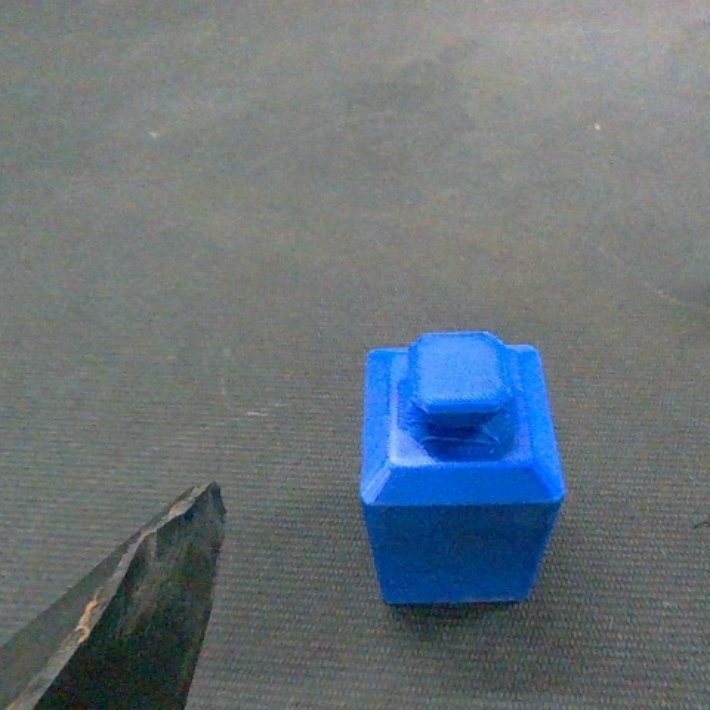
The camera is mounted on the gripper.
remaining TCP advance to the blue bin: 26 mm
